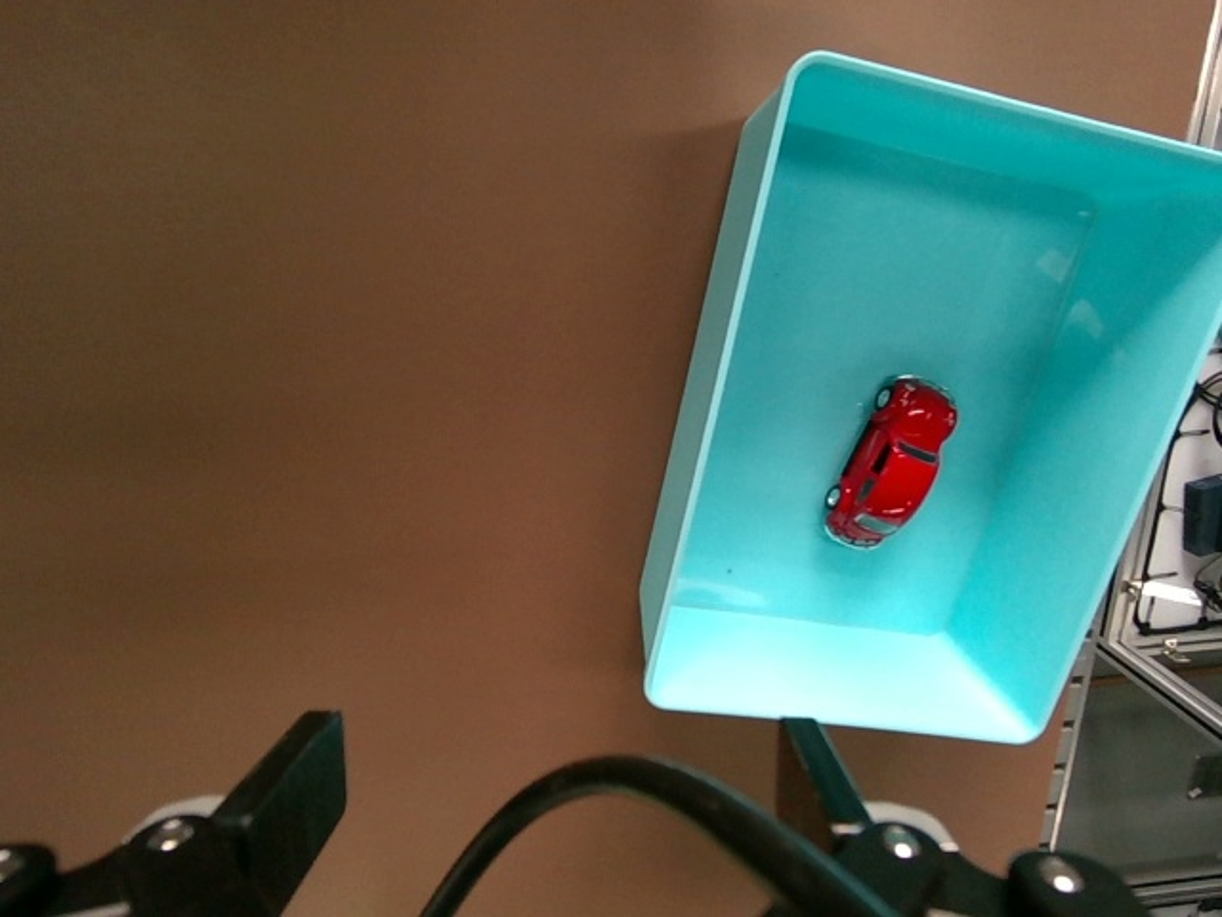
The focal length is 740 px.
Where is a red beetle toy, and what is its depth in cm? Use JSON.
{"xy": [888, 476], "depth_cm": 43.7}
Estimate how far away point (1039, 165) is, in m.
0.399
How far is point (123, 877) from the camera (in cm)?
9.8
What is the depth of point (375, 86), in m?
0.395
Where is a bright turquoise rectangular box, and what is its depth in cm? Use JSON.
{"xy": [1012, 253], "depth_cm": 43.9}
